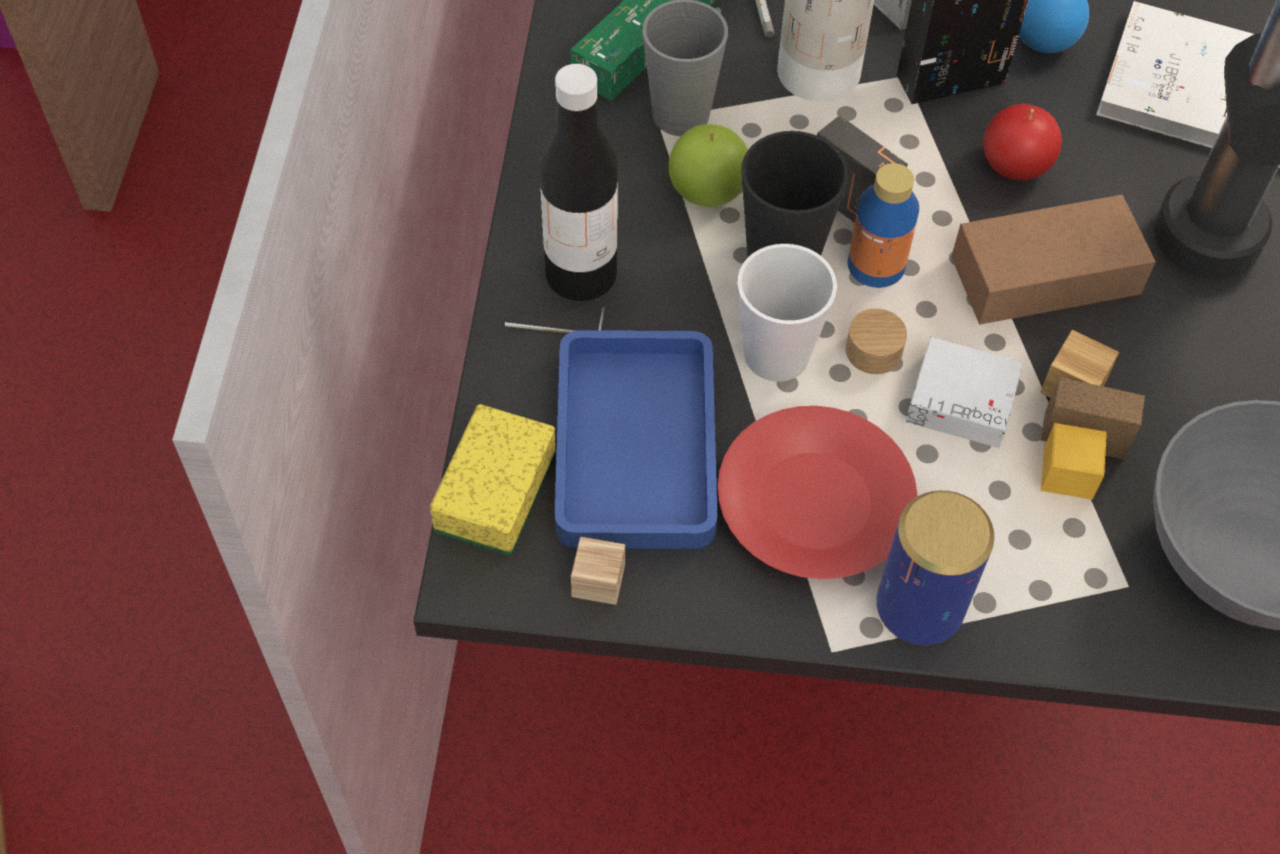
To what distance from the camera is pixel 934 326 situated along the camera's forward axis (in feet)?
4.59

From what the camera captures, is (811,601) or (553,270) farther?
(553,270)

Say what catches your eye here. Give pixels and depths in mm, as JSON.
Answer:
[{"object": "cup", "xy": [791, 185], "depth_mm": 1402}, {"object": "can", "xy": [934, 566], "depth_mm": 1147}]

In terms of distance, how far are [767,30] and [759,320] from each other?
0.39 m

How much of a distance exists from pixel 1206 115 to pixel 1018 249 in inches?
10.23

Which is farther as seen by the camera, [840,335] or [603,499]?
[840,335]

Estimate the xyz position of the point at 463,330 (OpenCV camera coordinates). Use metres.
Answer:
(-0.211, -0.115, 2.028)

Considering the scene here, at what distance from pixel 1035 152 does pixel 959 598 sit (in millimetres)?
448

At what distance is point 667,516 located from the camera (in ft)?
4.26

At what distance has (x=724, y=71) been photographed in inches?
60.91

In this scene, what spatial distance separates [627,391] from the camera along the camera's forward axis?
135.9 centimetres

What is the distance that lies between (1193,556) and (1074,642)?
0.392ft

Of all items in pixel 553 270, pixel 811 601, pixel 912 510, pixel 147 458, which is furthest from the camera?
pixel 147 458

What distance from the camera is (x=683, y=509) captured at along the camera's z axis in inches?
51.30

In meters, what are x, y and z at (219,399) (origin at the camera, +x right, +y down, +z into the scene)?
(-0.263, -0.017, 1.064)

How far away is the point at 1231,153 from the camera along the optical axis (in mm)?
1337

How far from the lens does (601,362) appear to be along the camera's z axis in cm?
137.3

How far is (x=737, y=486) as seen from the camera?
130.1 cm
